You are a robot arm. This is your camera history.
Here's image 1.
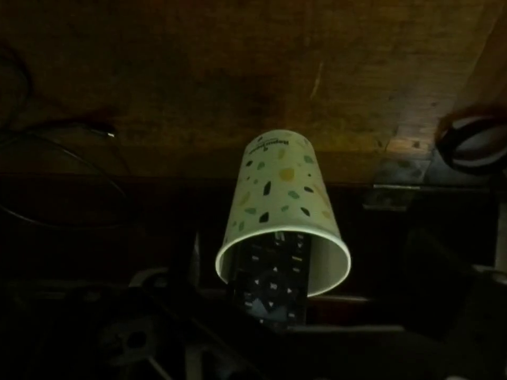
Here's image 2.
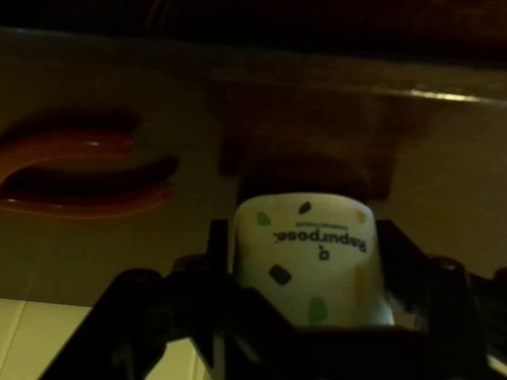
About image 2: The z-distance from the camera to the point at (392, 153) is 137 millimeters.
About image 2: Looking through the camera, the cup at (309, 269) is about 130 millimeters away.
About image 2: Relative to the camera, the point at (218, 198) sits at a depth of 168 millimeters.
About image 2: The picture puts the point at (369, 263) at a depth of 138 millimeters.
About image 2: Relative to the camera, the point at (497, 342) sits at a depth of 119 millimeters.
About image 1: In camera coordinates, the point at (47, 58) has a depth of 277 millimeters.
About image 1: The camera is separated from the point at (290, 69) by 281 millimeters.
